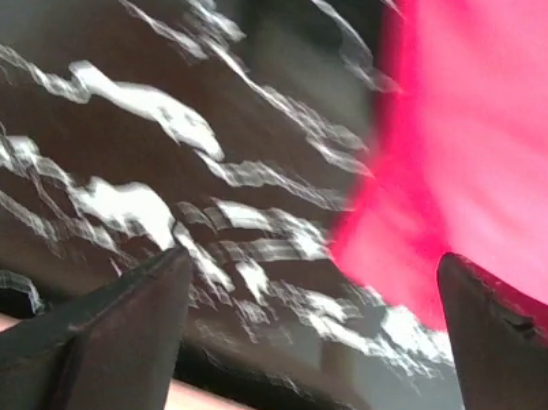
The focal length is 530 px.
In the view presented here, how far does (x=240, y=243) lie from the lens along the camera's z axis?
0.233m

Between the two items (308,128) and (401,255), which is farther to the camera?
(401,255)

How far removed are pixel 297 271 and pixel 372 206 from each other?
0.053 metres

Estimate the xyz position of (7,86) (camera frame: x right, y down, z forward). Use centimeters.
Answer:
(-9.3, -4.2, 19.3)

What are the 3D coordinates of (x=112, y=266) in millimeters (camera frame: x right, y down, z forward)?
(-74, 28, 254)

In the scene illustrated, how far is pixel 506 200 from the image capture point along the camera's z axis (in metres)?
0.192

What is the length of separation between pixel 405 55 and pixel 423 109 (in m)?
0.021

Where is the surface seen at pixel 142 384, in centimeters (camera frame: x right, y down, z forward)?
(-2.7, 3.7, 11.3)

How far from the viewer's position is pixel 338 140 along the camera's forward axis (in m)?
0.190

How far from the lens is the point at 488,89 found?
16.6 centimetres

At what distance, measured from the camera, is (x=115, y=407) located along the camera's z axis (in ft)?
0.323

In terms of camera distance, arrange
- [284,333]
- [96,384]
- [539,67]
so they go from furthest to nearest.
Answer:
[284,333] > [539,67] > [96,384]

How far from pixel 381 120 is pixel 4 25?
0.127 meters

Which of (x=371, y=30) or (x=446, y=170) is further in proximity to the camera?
(x=446, y=170)

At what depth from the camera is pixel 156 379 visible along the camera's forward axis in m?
0.122

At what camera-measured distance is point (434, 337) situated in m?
0.264

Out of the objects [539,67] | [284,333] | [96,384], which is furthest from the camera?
[284,333]

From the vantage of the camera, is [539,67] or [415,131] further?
[415,131]

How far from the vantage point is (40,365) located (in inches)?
2.92

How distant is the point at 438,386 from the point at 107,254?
0.632ft

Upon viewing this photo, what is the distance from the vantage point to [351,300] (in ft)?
0.825

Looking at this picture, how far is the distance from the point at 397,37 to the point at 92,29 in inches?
3.82
